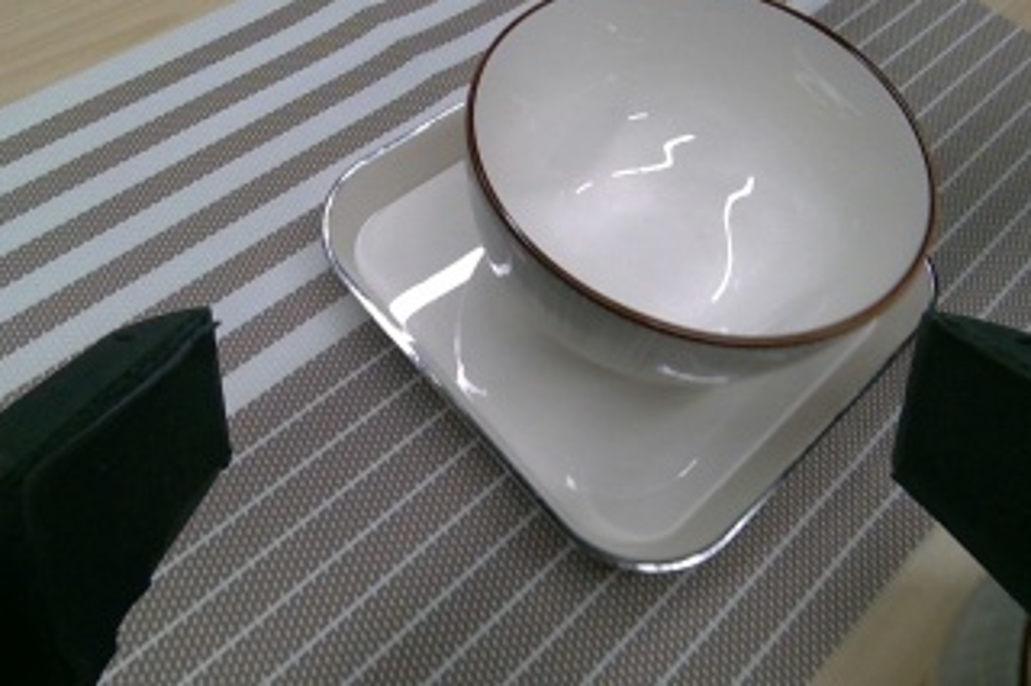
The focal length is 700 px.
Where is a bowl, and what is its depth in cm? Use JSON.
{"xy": [716, 104], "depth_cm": 19.8}
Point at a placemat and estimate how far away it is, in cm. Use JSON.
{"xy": [375, 565], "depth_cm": 18.2}
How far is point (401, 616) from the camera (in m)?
0.176
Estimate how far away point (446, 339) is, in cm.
21.2
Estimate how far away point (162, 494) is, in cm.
7.8
